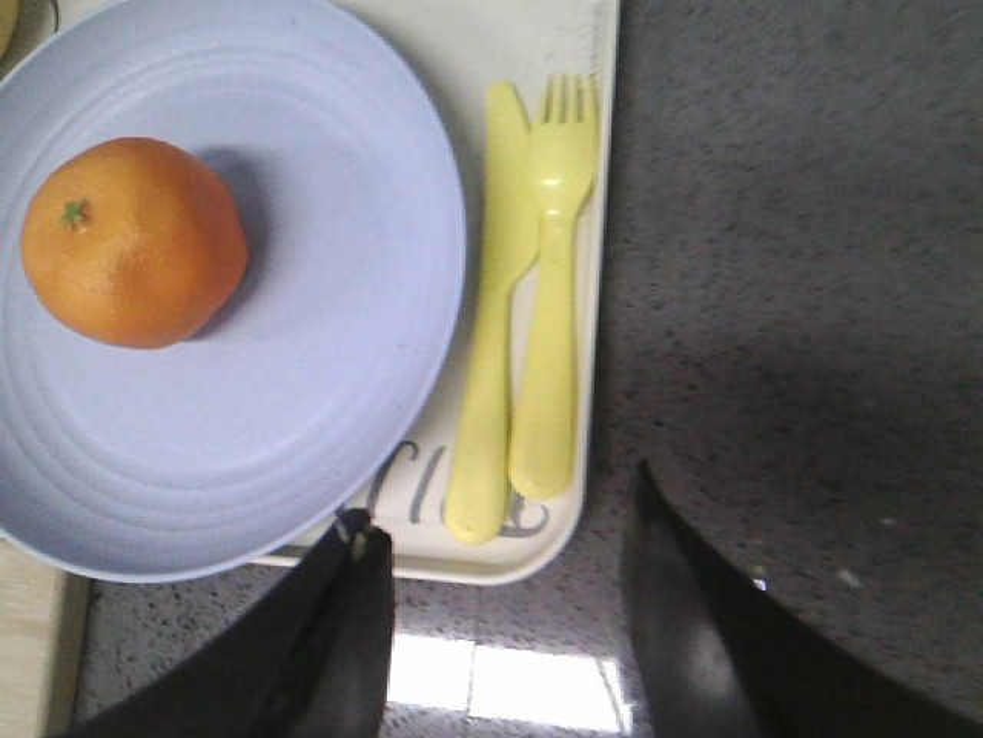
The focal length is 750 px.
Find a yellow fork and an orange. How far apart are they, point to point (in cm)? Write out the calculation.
Yellow fork: pixel (549, 294), depth ≈ 27.2 cm
Orange: pixel (132, 240), depth ≈ 24.2 cm
Gap in the image plane ≈ 13.6 cm
Depth gap = 27.2 - 24.2 = 3.0 cm
Straight-line distance = sqrt(gap in the image plane^2 + depth gap^2) = sqrt(13.6^2 + 3.0^2) = 13.9 cm
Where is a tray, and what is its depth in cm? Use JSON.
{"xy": [599, 231], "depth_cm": 26.9}
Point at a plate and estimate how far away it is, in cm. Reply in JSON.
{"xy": [278, 400], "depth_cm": 29.2}
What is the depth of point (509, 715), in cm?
25.7
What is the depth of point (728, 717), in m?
0.07
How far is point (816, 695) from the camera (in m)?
0.07
